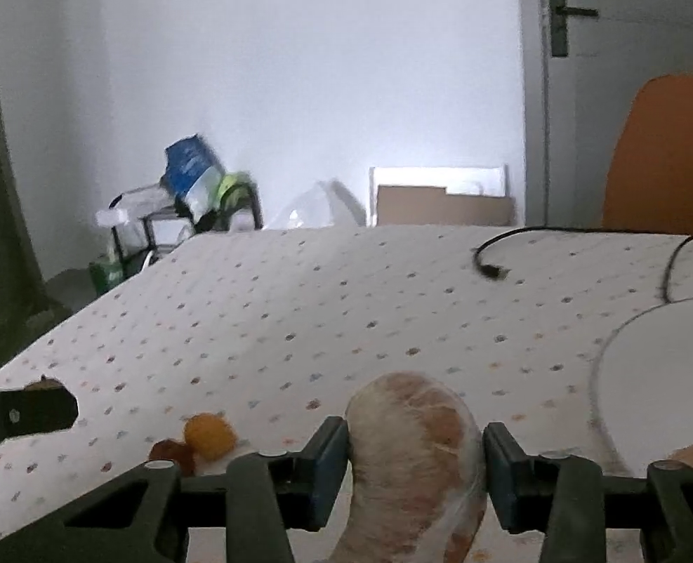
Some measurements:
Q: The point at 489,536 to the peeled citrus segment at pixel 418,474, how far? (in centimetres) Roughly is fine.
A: 10
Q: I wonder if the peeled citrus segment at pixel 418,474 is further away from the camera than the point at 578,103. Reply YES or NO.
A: NO.
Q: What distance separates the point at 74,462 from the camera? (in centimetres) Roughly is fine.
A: 26
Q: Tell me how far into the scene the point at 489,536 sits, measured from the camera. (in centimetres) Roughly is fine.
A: 19
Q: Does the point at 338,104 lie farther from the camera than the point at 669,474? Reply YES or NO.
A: YES.
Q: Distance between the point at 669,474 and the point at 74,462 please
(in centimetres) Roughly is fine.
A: 29
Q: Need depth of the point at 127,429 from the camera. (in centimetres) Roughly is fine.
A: 28
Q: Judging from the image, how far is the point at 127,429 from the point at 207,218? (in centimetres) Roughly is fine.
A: 165
